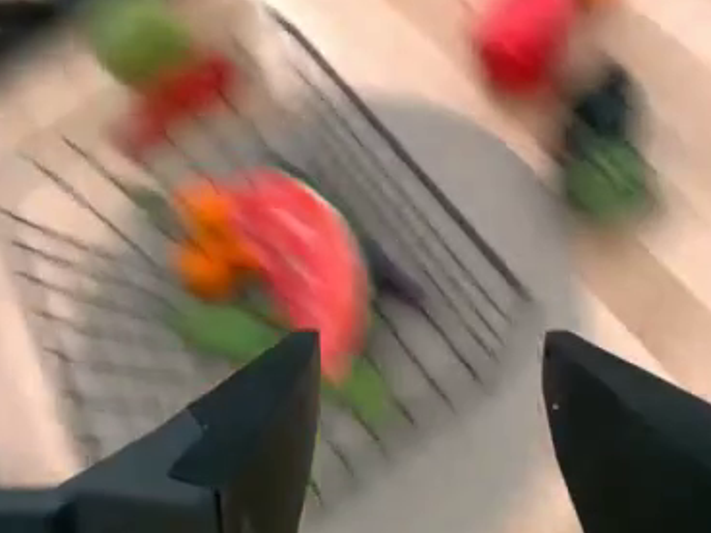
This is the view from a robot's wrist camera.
Based on this photo, what's the distance between pixel (659, 416) and pixel (43, 33)?
A) 707 mm
B) 328 mm
C) 1521 mm

A

Need depth of pixel (43, 33) from the camera.
A) 391 mm
B) 633 mm

B

Estimate depth: pixel (352, 381).
A) 398 mm
B) 269 mm

A

How much distance lies between pixel (259, 371) and pixel (375, 159), point to point?
A) 195 mm
B) 415 mm
C) 133 mm
D) 284 mm

B

